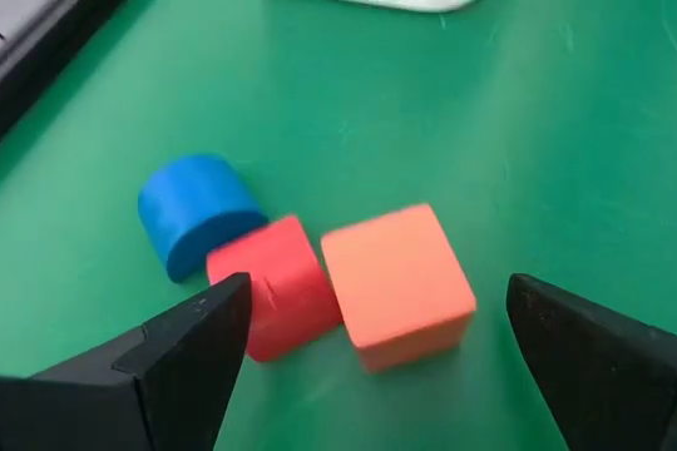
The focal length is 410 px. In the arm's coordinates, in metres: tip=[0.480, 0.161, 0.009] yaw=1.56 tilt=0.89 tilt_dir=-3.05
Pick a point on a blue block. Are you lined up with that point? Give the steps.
Blue block: pixel (194, 214)
Spot straight below the gripper: (379, 300)
Gap right in the picture ≈ -0.052 m
Gap up in the picture ≈ 0.025 m
Picture right, in the arm's axes = (cos(yaw), sin(yaw)) = (cos(1.56), sin(1.56)) = (0.011, 1.000)
Picture up, in the arm's axes = (-sin(yaw), cos(yaw)) = (-1.000, 0.011)
Move = gap right × picture right + gap up × picture up = -0.052 × (0.011, 1.000) + 0.025 × (-1.000, 0.011) = (-0.026, -0.052) m
New position = tip + move = (0.480, 0.161) + (-0.026, -0.052) = (0.454, 0.109) m
Length of the move = √((-0.026)² + (-0.052)²) = 0.058 m
Lined up (within 0.02 m)? 0.058 ≥ 0.02, so no
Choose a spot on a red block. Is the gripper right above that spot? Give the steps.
Red block: pixel (271, 287)
Spot straight below the gripper: (379, 300)
Gap right in the picture ≈ -0.027 m
Gap up in the picture ≈ 0.001 m
Picture right, in the arm's axes = (cos(yaw), sin(yaw)) = (cos(1.56), sin(1.56)) = (0.011, 1.000)
Picture up, in the arm's axes = (-sin(yaw), cos(yaw)) = (-1.000, 0.011)
Move = gap right × picture right + gap up × picture up = -0.027 × (0.011, 1.000) + 0.001 × (-1.000, 0.011) = (-0.001, -0.027) m
New position = tip + move = (0.480, 0.161) + (-0.001, -0.027) = (0.479, 0.134) m
Length of the move = √((-0.001)² + (-0.027)²) = 0.027 m
Lined up (within 0.02 m)? 0.027 ≥ 0.02, so no
